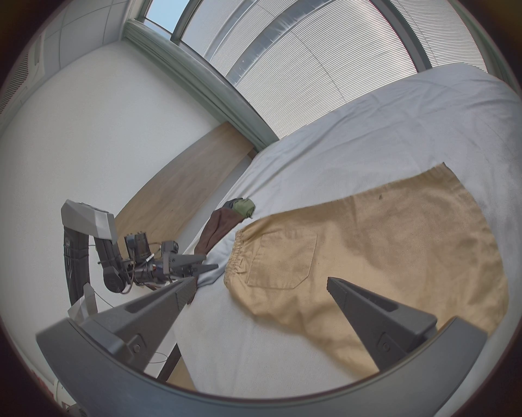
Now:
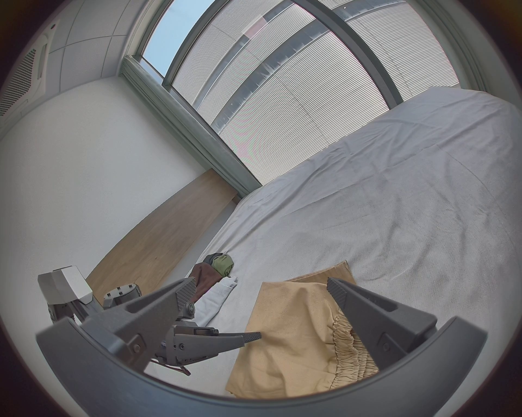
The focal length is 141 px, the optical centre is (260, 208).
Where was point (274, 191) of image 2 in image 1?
[295, 141]
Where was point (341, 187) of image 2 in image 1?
[372, 130]
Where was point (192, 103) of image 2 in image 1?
[204, 55]
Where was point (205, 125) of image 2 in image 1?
[219, 76]
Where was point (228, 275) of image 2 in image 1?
[250, 216]
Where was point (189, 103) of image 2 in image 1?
[200, 55]
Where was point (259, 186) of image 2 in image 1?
[277, 139]
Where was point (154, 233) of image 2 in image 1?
[170, 185]
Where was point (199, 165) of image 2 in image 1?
[213, 118]
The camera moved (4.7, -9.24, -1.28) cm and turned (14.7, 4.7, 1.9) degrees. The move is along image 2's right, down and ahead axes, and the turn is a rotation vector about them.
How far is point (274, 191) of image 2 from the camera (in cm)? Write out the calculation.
In image 1: (295, 141)
Lens distortion: too large to triangulate
Estimated depth ≈ 93.5 cm
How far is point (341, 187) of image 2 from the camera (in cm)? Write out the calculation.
In image 1: (372, 130)
Lens distortion: too large to triangulate
Estimated depth ≈ 42.9 cm
